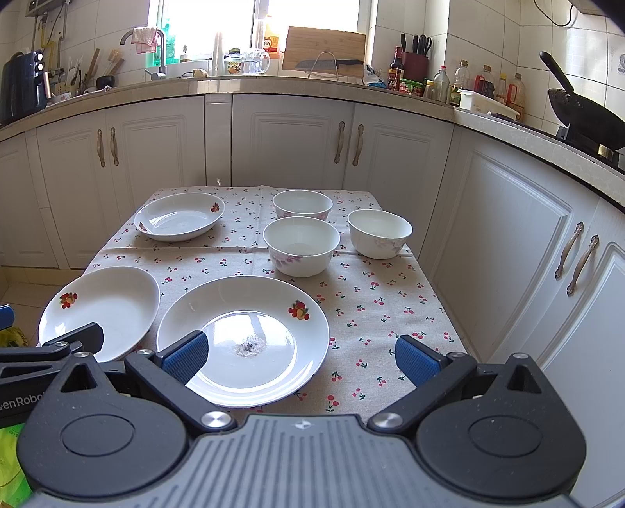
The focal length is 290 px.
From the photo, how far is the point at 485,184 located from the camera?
73.1 cm

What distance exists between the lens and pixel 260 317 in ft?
1.134

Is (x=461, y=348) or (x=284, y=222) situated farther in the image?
(x=284, y=222)

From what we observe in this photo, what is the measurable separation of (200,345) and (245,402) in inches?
5.44

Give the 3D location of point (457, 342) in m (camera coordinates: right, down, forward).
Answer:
(0.200, 0.096, 0.331)

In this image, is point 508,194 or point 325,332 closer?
point 325,332

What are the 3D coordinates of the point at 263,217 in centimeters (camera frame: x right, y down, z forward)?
(-8.1, -10.3, 57.7)

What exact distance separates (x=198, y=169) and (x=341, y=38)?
88.9 centimetres

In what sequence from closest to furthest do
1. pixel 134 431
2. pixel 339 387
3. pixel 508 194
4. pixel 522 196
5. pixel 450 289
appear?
pixel 134 431, pixel 339 387, pixel 522 196, pixel 508 194, pixel 450 289

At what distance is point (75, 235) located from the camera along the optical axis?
971 mm

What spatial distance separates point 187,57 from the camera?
105.6 centimetres

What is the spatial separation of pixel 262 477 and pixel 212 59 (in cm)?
142.2

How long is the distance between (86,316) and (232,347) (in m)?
0.222

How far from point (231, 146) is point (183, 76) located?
23.91 inches

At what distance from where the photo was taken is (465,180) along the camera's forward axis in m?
0.835

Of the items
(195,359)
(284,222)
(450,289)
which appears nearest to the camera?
(195,359)

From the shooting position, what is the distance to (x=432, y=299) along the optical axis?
401 mm

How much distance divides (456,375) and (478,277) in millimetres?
869

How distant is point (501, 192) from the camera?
661 mm

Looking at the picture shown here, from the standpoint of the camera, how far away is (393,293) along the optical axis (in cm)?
40.7

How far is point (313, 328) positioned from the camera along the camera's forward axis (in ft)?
1.037

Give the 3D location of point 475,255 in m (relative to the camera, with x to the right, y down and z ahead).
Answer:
(0.542, -0.040, 0.799)
